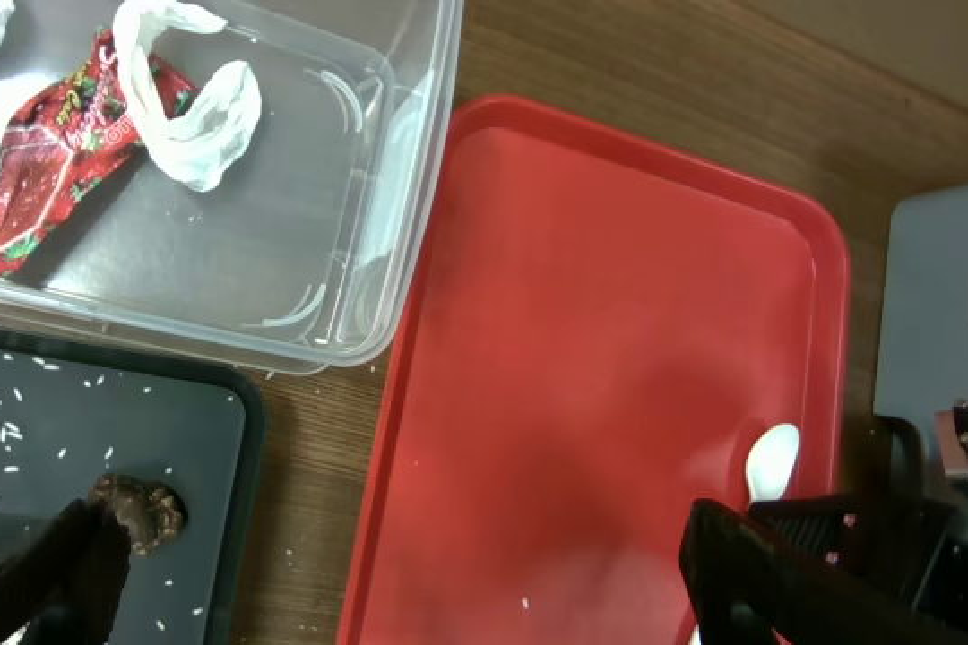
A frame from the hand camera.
L/R offset from the fingertips to the red wrapper - Left: 15.7 cm.
the white tissue at (198, 142) left-right offset from the jaws - Left: 9.9 cm.
depth reading for the white tissue at (198, 142) - 27.8 cm.
Wrist image vertical direction from the gripper axis for the red wrapper - Up.
